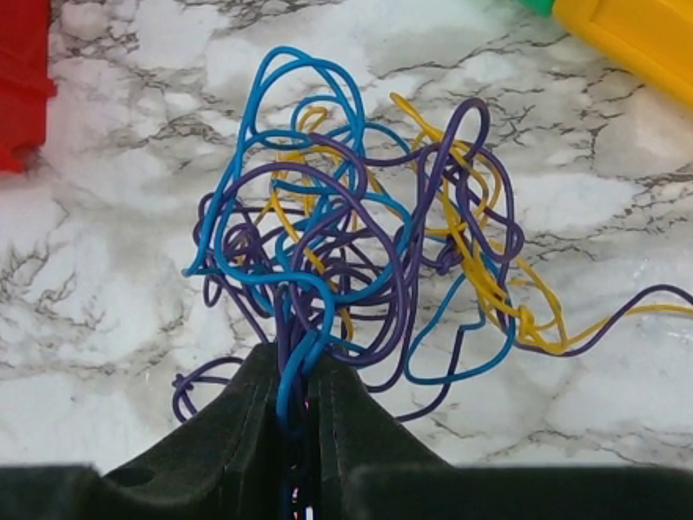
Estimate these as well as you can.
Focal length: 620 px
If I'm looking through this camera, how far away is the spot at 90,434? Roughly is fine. approx. 33 cm
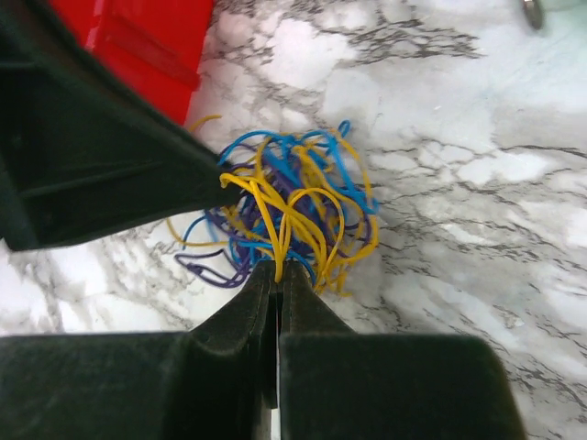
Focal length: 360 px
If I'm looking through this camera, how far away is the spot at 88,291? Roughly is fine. approx. 30 cm
